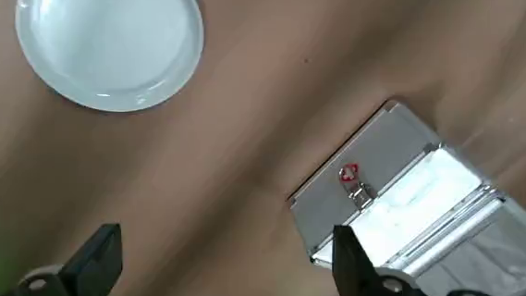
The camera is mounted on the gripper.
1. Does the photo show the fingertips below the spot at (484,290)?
no
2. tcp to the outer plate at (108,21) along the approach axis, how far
24.2 cm
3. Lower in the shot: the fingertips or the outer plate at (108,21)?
the fingertips
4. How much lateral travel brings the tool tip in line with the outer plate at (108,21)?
left 14.6 cm
